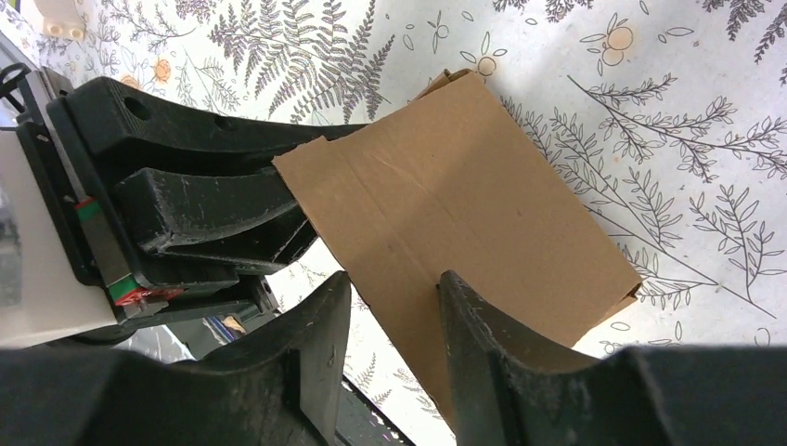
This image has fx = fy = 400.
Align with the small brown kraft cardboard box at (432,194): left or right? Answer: Right
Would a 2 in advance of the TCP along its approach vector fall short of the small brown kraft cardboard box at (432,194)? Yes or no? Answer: No
